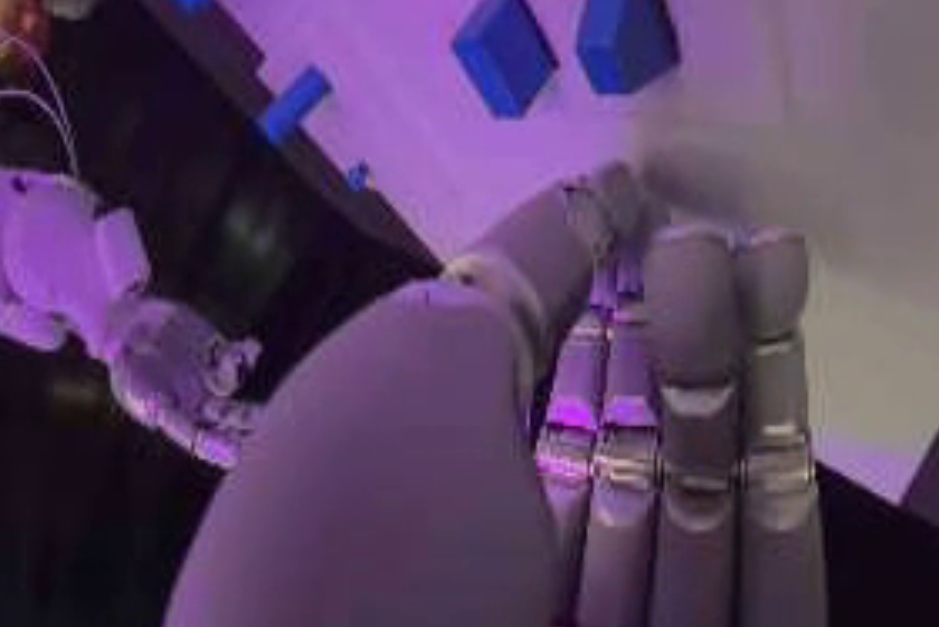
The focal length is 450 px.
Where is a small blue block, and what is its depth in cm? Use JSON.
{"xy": [501, 48], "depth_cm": 9.3}
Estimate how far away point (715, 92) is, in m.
0.079
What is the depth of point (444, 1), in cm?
11.4
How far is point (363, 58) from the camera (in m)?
0.177
